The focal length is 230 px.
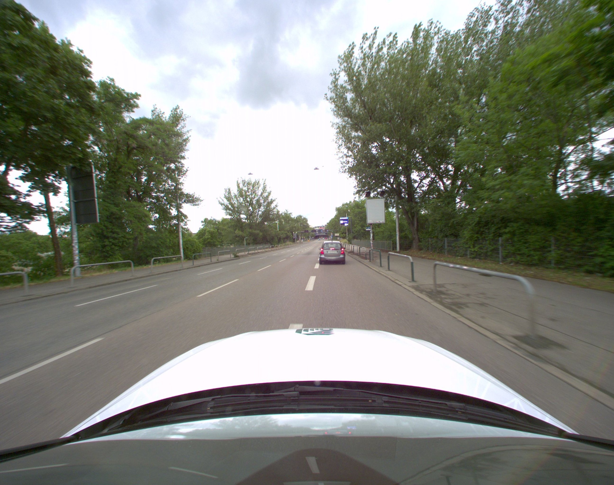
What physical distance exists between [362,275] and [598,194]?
745cm

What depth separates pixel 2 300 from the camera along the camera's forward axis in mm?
7399

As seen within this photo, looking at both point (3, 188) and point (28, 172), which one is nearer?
point (3, 188)

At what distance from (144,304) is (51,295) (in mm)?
5757

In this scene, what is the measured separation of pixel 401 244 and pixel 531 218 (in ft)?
47.0

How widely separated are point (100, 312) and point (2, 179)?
825 centimetres

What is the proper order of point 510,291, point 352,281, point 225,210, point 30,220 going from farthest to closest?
point 225,210, point 30,220, point 352,281, point 510,291

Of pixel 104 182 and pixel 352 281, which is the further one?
pixel 104 182

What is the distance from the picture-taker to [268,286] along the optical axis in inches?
313

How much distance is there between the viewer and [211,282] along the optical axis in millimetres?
9338

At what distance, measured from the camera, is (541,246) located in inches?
349

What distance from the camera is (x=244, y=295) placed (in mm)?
6650

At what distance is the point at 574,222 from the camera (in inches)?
298

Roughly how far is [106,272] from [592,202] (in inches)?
891

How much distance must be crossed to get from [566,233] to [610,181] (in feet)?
6.37

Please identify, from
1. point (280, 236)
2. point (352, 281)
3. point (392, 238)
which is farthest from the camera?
point (280, 236)

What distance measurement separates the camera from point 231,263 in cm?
1954

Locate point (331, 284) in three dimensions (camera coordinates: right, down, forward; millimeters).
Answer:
(712, 1502, 8063)

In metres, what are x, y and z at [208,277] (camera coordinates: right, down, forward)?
(-4.90, 1.70, 10.92)

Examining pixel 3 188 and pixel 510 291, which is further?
pixel 3 188

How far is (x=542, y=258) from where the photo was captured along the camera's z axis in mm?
8748

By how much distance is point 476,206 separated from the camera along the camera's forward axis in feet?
34.5

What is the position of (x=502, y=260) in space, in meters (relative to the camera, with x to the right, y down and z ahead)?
(8.99, 0.91, 10.82)
